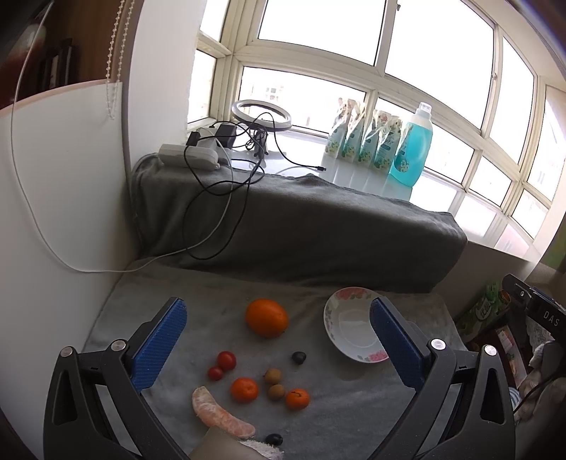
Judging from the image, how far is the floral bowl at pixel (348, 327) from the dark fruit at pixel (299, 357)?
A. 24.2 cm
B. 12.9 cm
B.
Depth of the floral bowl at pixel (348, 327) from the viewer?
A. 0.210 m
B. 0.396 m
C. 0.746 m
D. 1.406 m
B.
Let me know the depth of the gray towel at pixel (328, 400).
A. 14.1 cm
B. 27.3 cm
B.
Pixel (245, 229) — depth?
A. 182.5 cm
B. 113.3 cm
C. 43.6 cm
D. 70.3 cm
C.
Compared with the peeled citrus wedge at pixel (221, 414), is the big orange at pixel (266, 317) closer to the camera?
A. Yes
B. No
B.
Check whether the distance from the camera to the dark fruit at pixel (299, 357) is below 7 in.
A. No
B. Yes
A.
